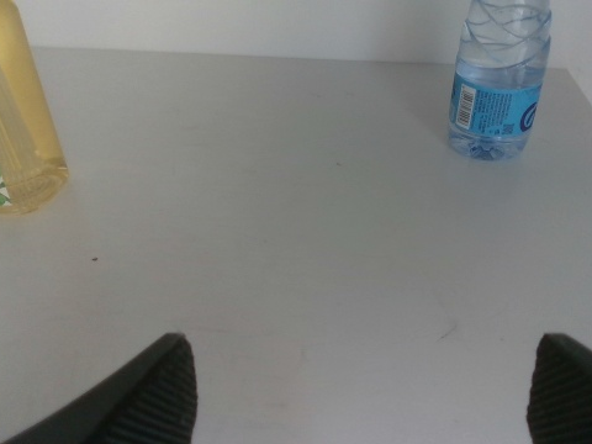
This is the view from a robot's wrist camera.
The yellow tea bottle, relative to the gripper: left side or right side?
left
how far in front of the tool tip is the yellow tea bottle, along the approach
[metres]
~0.249 m
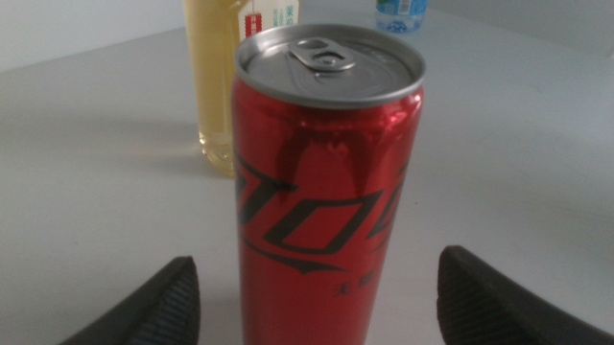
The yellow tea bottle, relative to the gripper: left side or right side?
left
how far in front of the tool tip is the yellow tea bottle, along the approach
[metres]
~0.167 m
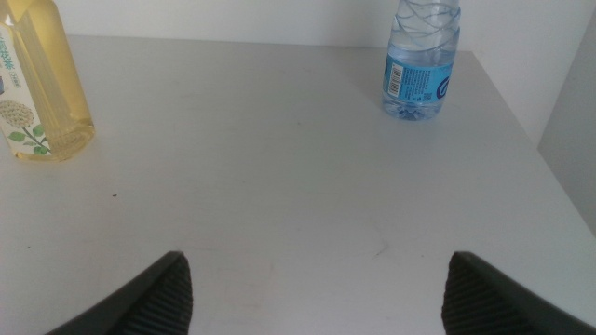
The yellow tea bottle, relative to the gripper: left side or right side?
left
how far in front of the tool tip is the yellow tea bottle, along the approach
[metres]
~0.249 m
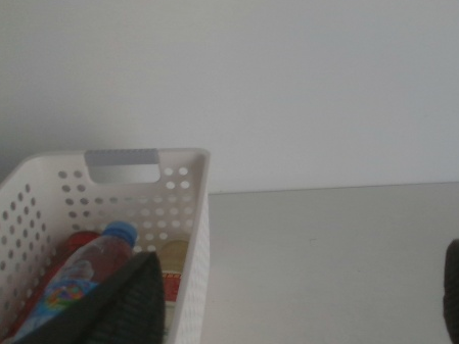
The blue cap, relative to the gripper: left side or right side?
left
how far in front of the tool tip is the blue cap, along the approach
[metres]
~0.313 m
